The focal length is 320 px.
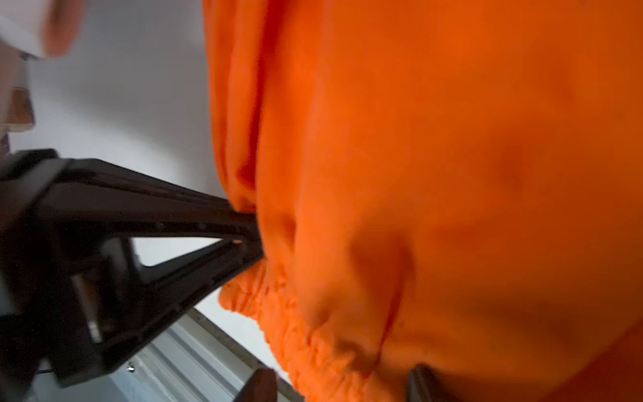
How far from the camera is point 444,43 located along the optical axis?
71mm

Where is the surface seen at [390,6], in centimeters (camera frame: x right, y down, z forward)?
(1.7, -4.2, 7.5)

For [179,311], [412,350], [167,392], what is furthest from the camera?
[167,392]

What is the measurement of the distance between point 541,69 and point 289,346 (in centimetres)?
11.5

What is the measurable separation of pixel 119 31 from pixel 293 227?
20.3 centimetres

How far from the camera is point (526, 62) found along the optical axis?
65 mm

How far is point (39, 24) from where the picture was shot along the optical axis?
91mm

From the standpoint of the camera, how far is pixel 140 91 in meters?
0.225

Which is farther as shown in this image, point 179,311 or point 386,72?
point 179,311

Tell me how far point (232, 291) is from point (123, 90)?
0.570 feet

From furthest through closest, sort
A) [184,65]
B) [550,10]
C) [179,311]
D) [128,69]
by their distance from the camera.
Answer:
[128,69]
[184,65]
[179,311]
[550,10]

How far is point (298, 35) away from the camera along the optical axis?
0.096 meters

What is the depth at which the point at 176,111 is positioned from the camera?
20.2 cm

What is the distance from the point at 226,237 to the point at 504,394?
0.108m

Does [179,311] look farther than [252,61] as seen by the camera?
Yes

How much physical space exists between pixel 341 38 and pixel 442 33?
0.080 feet

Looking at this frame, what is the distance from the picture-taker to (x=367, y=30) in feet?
0.257

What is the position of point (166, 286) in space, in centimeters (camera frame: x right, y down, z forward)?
(-6.3, 3.3, 13.6)

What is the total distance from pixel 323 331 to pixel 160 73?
0.592 feet

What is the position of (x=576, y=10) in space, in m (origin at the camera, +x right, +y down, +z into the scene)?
(0.050, -0.035, 0.061)

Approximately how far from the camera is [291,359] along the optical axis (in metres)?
0.124

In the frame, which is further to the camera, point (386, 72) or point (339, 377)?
point (339, 377)

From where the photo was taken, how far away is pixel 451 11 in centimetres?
7.0
